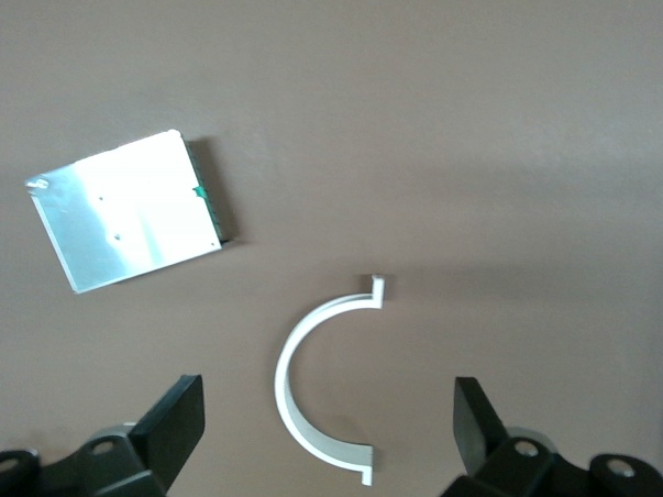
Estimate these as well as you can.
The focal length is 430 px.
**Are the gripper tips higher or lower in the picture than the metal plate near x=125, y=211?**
lower

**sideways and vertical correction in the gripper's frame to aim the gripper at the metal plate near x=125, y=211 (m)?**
0.174 m left; 0.068 m up

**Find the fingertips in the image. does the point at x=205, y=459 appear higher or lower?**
lower

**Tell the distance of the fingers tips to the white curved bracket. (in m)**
0.276 m

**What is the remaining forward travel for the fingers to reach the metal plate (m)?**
0.182 m

